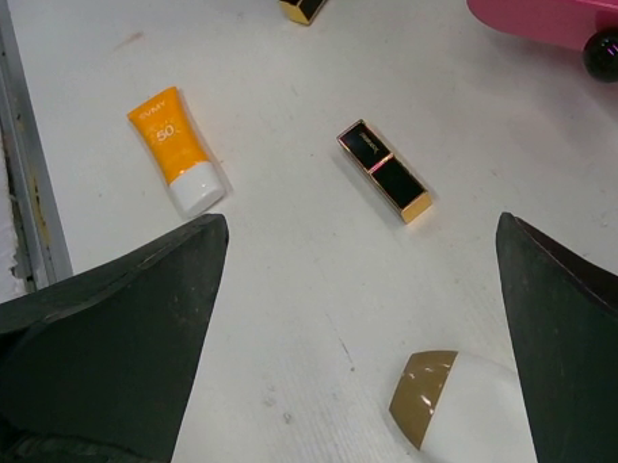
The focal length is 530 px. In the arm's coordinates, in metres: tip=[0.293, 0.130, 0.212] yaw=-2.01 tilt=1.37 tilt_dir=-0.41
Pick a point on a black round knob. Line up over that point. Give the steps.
Black round knob: pixel (613, 50)
Going straight down, the gripper lands at: (425, 344)
Error right in the picture ≈ 0.114 m
Error up in the picture ≈ 0.133 m
Picture right, in the arm's axes = (cos(yaw), sin(yaw)) = (cos(-2.01), sin(-2.01)) = (-0.425, -0.905)
Picture up, in the arm's axes = (-sin(yaw), cos(yaw)) = (0.905, -0.425)
Move = error right * picture right + error up * picture up = 0.114 * (-0.425, -0.905) + 0.133 * (0.905, -0.425) = (0.072, -0.160) m
Target = tip + move = (0.293, 0.130) + (0.072, -0.160) = (0.365, -0.030) m
Distance to move = sqrt(0.072^2 + (-0.160)^2) = 0.175 m
Lined up before the move (within 0.02 m)? 0.175 >= 0.02, so no
